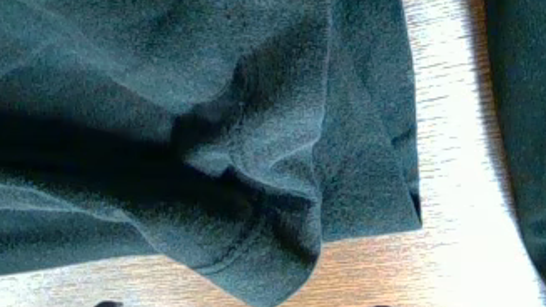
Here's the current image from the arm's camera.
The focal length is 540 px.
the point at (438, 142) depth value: 0.170 m.
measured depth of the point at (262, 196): 0.163 m.
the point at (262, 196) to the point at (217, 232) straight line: 0.018 m.
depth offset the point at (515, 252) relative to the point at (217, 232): 0.051 m.
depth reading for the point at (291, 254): 0.164 m.
